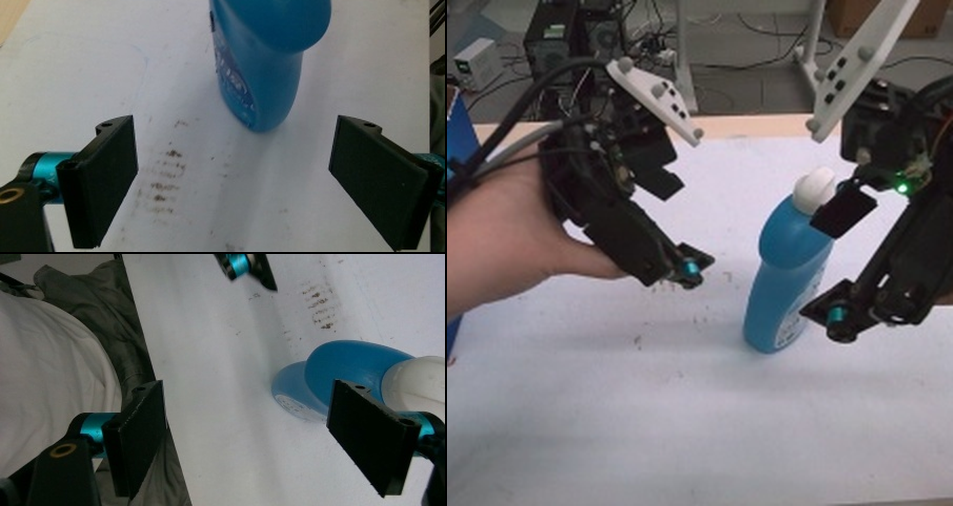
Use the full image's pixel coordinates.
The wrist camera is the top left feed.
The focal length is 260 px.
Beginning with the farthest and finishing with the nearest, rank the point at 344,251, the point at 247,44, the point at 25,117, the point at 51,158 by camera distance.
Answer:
the point at 25,117 → the point at 344,251 → the point at 247,44 → the point at 51,158

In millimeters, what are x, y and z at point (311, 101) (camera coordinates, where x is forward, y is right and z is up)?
(276, 94, 26)

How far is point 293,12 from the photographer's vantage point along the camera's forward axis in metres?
0.129

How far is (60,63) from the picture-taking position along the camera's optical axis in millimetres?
309

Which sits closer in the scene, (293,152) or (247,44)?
(247,44)

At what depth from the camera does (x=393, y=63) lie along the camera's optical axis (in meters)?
0.286

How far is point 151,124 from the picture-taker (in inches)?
10.88

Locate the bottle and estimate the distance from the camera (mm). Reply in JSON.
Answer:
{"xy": [262, 53], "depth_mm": 150}

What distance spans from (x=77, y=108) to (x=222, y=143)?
0.171 m

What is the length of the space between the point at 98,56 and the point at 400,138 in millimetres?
345

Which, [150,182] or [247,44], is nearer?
[247,44]

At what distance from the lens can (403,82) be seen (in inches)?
10.97

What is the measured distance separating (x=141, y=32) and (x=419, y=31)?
0.324 m

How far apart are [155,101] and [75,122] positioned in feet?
0.309

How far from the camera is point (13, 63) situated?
313 millimetres

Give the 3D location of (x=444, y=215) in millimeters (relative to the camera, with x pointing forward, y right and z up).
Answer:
(278, 231, -94)

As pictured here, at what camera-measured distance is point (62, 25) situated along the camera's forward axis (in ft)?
1.079

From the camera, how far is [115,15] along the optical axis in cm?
32.9
